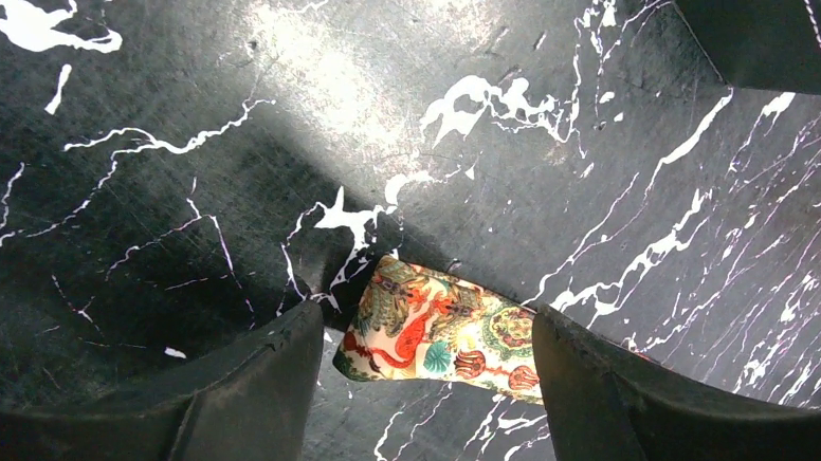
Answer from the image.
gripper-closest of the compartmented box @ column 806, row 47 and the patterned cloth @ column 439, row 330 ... the patterned cloth
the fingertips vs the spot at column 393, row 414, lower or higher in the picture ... higher
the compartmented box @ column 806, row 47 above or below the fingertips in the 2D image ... above
